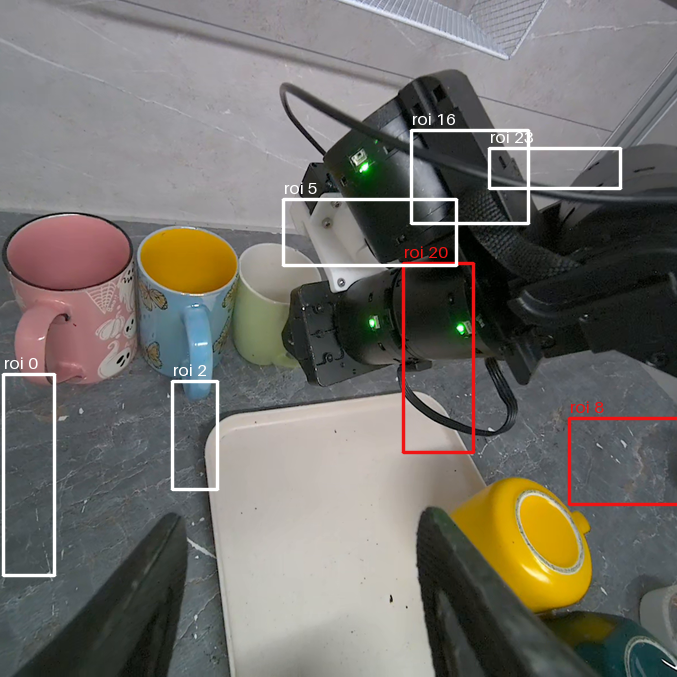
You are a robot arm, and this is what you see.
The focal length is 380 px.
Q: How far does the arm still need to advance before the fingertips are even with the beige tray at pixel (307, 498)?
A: approximately 17.3 centimeters
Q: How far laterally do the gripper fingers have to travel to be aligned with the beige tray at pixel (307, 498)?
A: right by 0.6 centimeters
